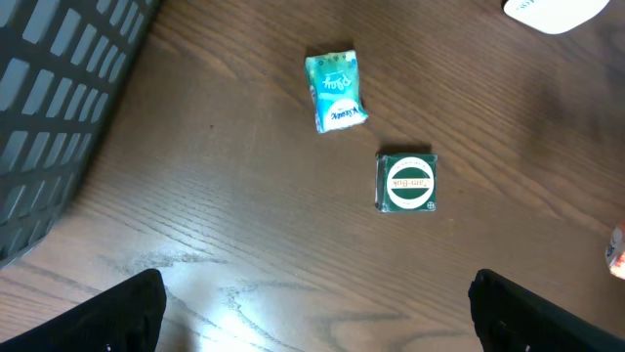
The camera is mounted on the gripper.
### Tell me the distance from the viewpoint to the spot at [300, 110]. (in millimeters) A rough figure will do. Tell me briefly.
Its depth is about 344 mm.

### Can you estimate how far the spot at [307, 294] is from the spot at [300, 110], in millimeters? A rough figure will do. Tell me briefly.
Roughly 205 mm.

### What distance is the spot at [308, 149] from the camera at, in millimeters? A rough figure will do. Tell me briefly.
Depth: 348 mm.

### how far the spot at [415, 44] from the spot at [550, 324]
(in millimeters) A rough figure will do. Tell me briefly.
roughly 356 mm

### Looking at this photo, what's the depth of the spot at [234, 136], in millimeters? A rough figure will do. Tell me briefly.
Estimated at 334 mm.

### Please tell me the depth of the spot at [550, 324] as seen from the camera. (in millimeters) A rough figure will do. Tell me briefly.
I'd estimate 64 mm.

### What's the depth of the spot at [307, 294] in this frame, in millimeters? A rough figure will do. Tell me briefly.
358 mm, roughly.

